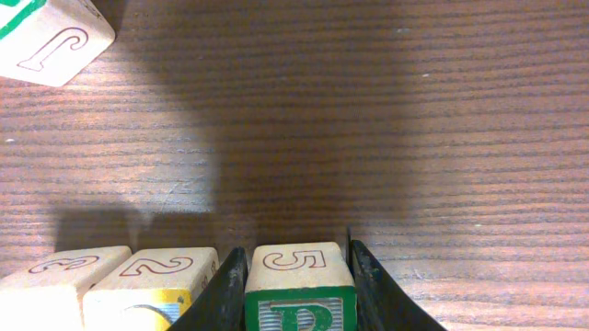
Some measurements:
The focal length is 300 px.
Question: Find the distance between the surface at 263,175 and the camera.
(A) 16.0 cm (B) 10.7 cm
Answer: (B) 10.7 cm

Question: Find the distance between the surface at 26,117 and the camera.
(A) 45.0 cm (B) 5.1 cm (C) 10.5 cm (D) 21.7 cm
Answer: (C) 10.5 cm

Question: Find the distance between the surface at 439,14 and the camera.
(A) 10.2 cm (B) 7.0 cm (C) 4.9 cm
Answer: (A) 10.2 cm

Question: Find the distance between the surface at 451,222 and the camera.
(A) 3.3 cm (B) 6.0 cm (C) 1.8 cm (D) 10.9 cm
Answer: (D) 10.9 cm

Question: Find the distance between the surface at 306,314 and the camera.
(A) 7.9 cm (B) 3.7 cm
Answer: (A) 7.9 cm

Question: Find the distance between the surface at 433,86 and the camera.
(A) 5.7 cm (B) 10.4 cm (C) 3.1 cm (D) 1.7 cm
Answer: (B) 10.4 cm

